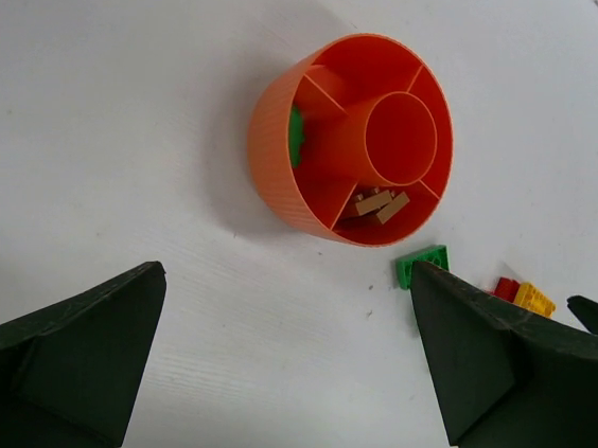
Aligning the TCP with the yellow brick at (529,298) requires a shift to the right.
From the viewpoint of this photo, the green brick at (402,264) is 427 mm away.
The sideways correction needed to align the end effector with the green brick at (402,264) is 111 mm to the right.
